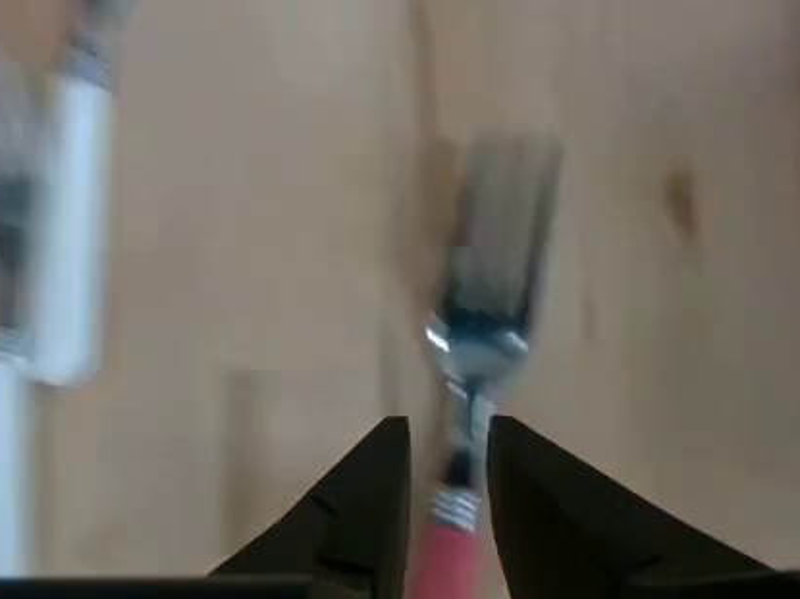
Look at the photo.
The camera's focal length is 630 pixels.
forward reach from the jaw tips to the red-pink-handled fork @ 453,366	6 centimeters
